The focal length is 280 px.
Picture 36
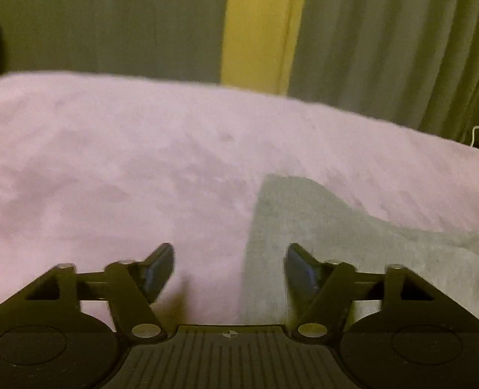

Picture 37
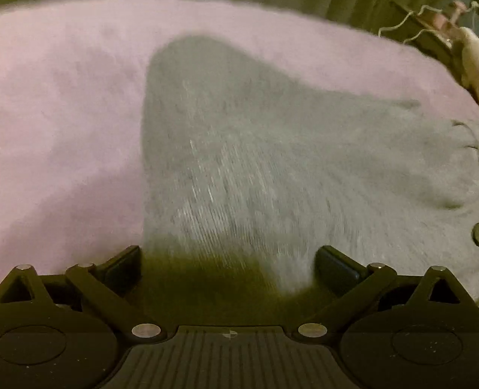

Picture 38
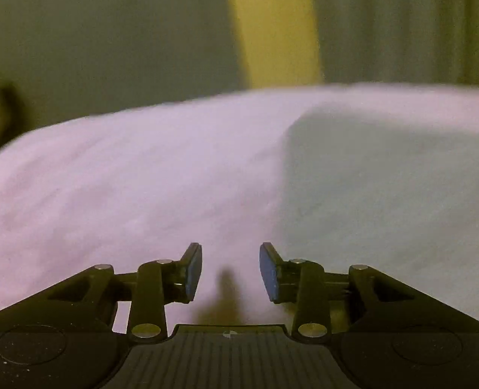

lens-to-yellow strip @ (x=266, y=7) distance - 79.9 centimetres
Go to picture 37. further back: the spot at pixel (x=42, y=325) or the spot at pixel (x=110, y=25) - The spot at pixel (x=110, y=25)
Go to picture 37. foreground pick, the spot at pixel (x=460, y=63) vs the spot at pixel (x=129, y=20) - The spot at pixel (x=129, y=20)
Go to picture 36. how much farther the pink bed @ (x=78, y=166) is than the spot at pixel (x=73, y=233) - 6.3 centimetres
